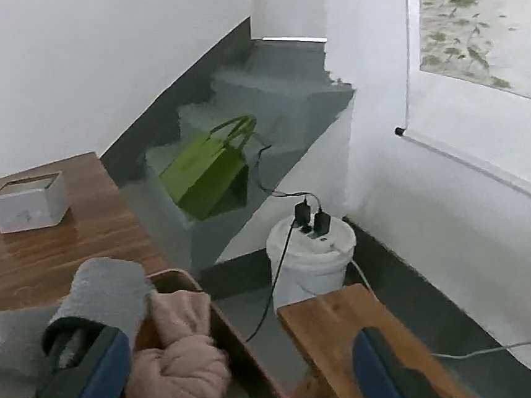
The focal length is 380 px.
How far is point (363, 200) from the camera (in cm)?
139.7
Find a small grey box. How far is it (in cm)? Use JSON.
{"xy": [29, 203], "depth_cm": 49.5}
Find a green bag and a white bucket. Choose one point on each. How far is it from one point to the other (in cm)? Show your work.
Green bag: pixel (204, 178), depth ≈ 122.6 cm
White bucket: pixel (314, 265), depth ≈ 116.5 cm
Difference across the image ≈ 44.4 cm
Depth difference = 122.6 - 116.5 = 6.1 cm
Distance = √(difference across the image² + depth difference²) = √(44.4² + 6.1²) = 44.8 cm
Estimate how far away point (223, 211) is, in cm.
132.5
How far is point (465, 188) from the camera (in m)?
0.920
